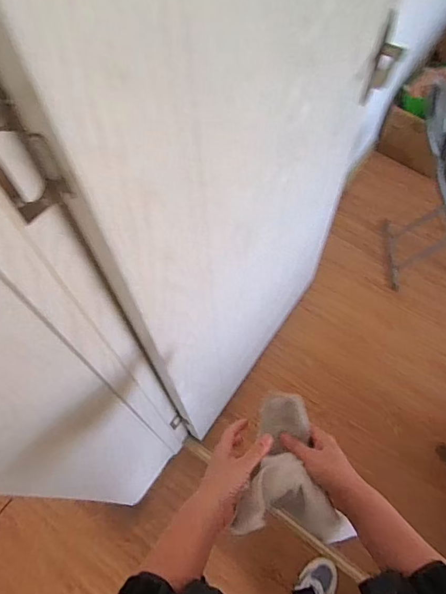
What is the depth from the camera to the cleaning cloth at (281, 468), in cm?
55.4
